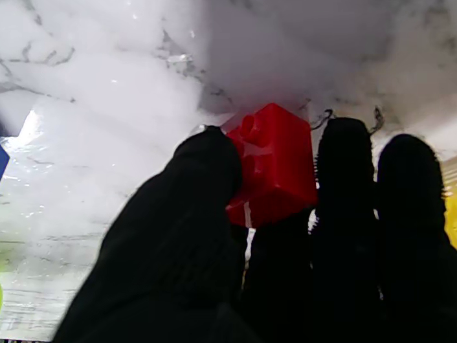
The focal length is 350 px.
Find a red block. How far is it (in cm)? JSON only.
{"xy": [270, 138], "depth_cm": 10.8}
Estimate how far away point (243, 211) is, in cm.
11.3
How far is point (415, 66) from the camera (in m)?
0.106
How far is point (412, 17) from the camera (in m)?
0.091
